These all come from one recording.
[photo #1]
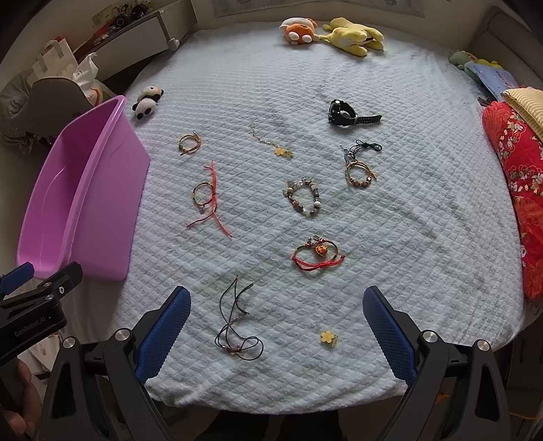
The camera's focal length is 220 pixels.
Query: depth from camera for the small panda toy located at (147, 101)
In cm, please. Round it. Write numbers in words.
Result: fifty-one centimetres
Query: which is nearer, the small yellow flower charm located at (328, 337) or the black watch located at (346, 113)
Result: the small yellow flower charm
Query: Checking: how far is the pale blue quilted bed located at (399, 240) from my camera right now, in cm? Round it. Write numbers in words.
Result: thirty-three centimetres
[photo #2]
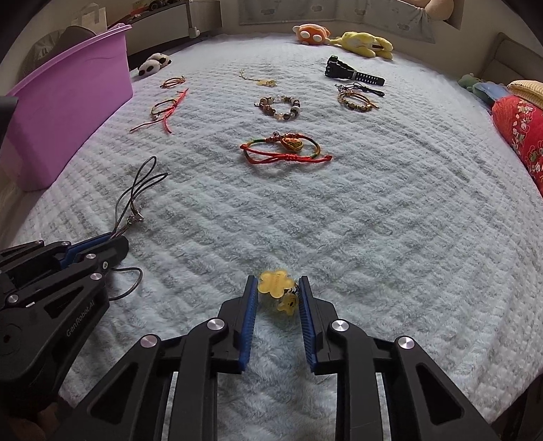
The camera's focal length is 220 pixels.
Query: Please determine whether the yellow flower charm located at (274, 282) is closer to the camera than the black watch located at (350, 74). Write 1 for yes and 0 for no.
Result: 1
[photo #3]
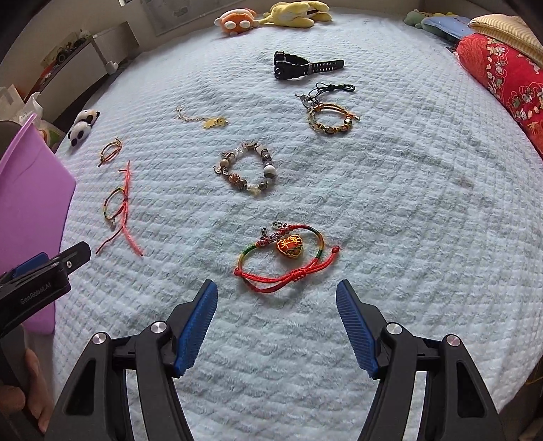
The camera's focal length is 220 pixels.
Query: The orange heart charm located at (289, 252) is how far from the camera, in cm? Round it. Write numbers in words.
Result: seventeen centimetres
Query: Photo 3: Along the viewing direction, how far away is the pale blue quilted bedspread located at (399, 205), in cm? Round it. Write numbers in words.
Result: eighteen centimetres
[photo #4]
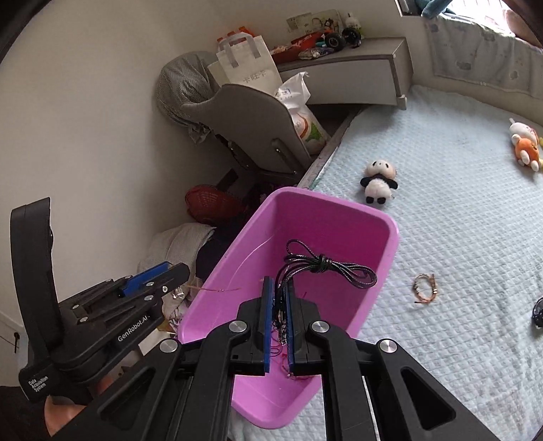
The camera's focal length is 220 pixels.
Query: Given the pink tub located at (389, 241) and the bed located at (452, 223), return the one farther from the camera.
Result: the bed
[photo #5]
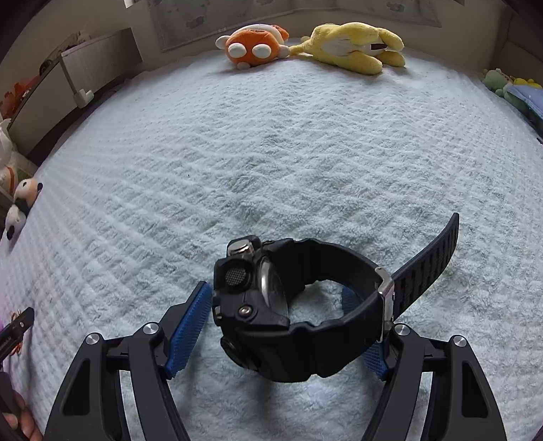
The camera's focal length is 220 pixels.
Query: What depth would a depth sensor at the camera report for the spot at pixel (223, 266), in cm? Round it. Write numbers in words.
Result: nine centimetres
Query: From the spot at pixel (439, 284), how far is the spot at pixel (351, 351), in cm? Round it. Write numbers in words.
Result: eight centimetres
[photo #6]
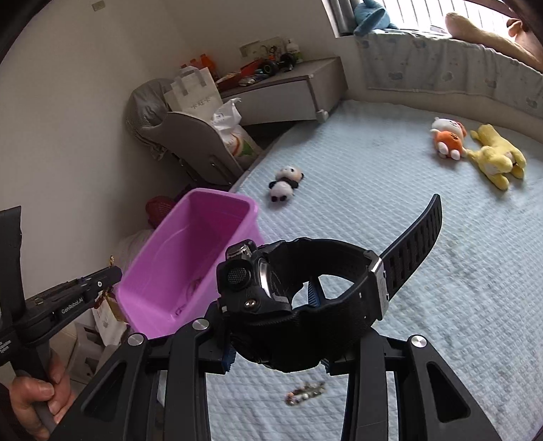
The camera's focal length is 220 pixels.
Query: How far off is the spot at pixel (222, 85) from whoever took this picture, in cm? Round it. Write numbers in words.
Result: ninety-eight centimetres
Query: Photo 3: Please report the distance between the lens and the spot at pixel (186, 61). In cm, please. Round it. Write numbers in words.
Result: forty-six centimetres
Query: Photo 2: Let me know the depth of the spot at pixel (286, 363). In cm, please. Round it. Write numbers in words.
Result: ten centimetres
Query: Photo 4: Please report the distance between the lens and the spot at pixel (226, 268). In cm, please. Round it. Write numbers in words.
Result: thirty-eight centimetres
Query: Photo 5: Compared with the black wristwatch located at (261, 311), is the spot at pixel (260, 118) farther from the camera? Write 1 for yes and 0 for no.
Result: 1
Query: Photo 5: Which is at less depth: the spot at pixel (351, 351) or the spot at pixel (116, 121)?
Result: the spot at pixel (351, 351)
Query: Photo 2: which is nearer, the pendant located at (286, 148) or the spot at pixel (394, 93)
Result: the pendant located at (286, 148)
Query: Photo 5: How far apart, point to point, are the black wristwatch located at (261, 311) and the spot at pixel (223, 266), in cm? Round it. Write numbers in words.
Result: three centimetres
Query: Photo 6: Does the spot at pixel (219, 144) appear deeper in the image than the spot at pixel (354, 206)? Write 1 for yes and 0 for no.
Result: 1
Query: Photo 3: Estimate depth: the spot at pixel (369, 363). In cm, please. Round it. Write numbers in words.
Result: six centimetres
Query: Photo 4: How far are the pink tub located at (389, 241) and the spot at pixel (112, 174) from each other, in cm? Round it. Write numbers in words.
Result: one hundred seventeen centimetres
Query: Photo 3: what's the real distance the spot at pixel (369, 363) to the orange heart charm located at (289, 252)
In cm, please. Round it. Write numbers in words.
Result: eleven centimetres
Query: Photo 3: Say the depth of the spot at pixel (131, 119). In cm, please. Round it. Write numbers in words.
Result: thirty-five centimetres
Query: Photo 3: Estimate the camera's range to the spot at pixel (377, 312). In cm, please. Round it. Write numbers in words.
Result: eight centimetres
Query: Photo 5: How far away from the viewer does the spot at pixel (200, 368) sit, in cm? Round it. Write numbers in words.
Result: nine centimetres
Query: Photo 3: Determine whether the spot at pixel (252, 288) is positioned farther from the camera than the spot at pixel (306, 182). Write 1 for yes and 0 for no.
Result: 0
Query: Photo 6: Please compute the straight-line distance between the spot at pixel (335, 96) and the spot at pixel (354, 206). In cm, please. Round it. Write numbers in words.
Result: sixty-three centimetres
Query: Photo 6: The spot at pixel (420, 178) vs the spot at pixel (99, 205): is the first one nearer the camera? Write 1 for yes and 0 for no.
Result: 1
